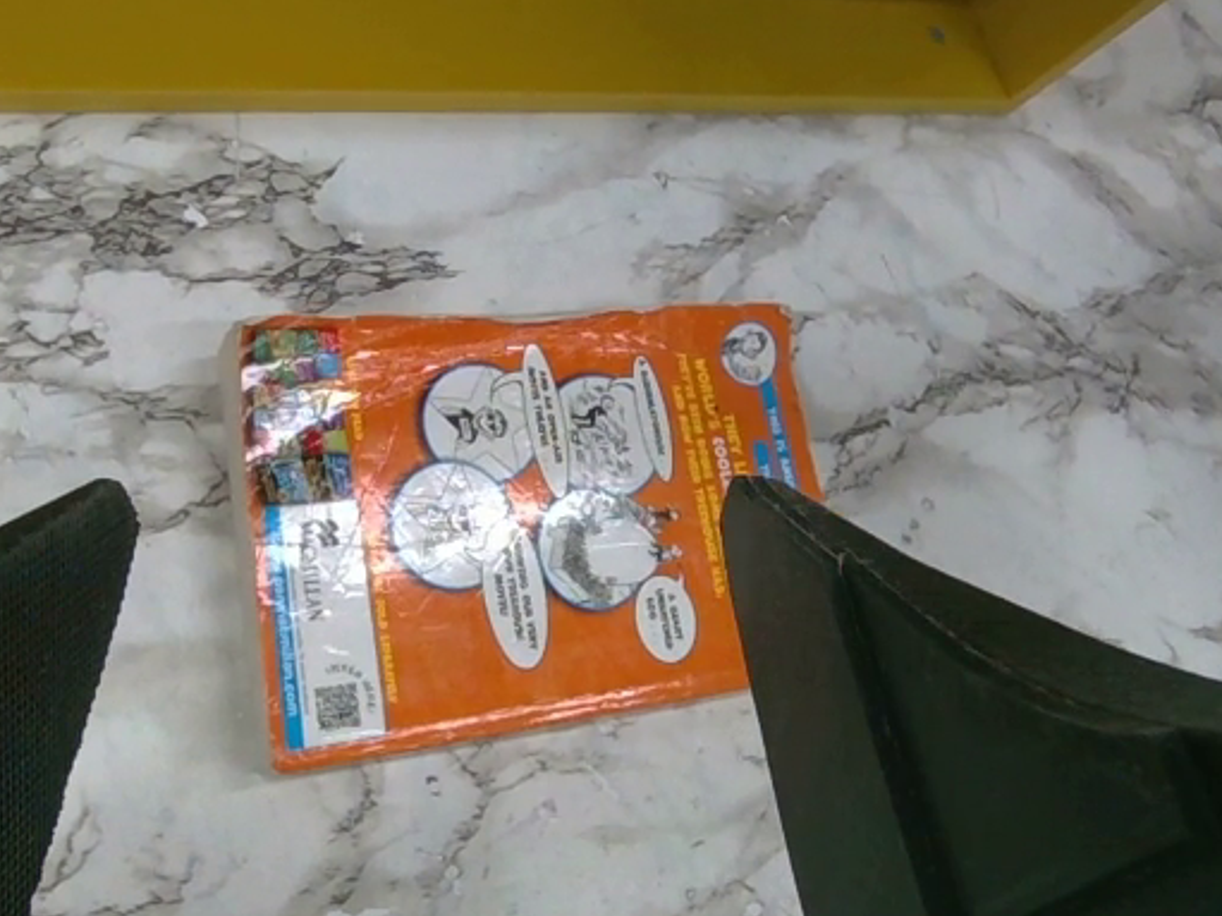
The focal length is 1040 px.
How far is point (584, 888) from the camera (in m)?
0.315
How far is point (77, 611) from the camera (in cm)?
12.7
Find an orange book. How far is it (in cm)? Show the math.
Location: (491, 465)
Edges: (503, 320), (559, 721)
Span in the image = sqrt((559 - 503)**2 + (721 - 320)**2) = 405 px
Physical span ~ 12.5 cm
Depth = focal length * physical span / span in the image = 1040 * 12.5 / 405 = 32.1 cm
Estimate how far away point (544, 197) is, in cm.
39.8
